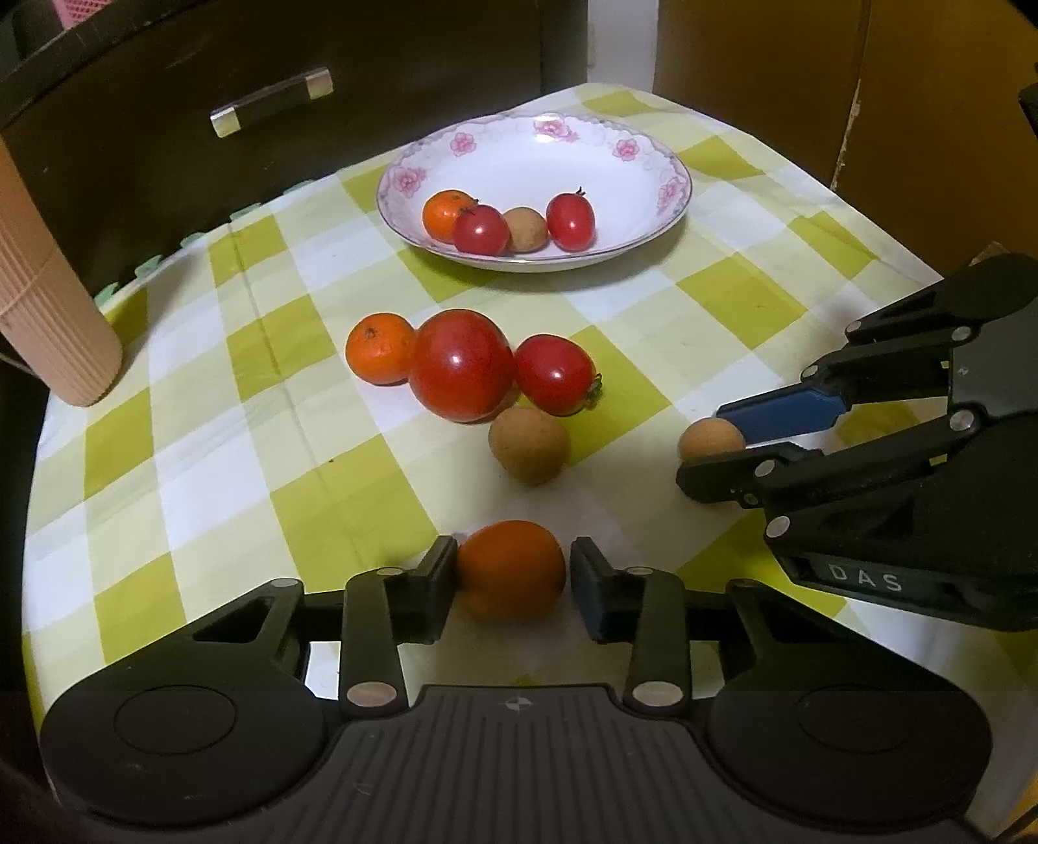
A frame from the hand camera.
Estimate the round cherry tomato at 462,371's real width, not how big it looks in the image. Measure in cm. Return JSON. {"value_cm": 3.9}
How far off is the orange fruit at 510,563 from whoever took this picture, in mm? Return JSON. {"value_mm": 134}
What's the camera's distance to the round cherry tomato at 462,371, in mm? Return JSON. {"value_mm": 175}
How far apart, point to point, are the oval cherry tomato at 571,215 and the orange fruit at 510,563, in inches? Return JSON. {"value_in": 7.1}
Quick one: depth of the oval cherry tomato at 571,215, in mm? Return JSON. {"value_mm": 229}
